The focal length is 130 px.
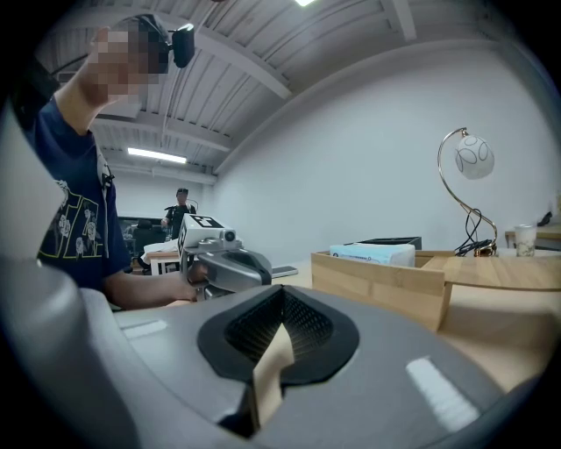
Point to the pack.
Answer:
(372, 255)

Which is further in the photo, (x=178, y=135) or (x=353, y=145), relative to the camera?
(x=178, y=135)

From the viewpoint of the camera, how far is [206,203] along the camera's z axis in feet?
12.265

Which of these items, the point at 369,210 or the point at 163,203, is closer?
the point at 369,210

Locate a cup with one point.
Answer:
[525,238]

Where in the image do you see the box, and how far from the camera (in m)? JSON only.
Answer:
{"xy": [386, 288], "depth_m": 0.135}

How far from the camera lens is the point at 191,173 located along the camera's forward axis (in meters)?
3.410

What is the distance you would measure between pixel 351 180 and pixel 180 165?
4548mm

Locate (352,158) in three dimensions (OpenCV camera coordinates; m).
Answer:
(0.710, -0.603, 1.153)

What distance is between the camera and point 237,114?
2.178 m

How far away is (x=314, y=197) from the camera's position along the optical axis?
4.775ft

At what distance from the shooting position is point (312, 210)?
4.823ft

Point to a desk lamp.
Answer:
(474, 157)

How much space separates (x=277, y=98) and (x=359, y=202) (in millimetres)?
2179

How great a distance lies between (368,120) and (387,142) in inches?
12.74

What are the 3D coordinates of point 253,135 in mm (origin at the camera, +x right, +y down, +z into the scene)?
(-532, -1620, 2292)

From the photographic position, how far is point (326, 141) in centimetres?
134.3

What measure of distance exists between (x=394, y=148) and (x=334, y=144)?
620 millimetres

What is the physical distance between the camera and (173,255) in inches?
37.40

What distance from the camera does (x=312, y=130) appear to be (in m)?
1.466

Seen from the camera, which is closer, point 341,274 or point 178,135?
point 341,274
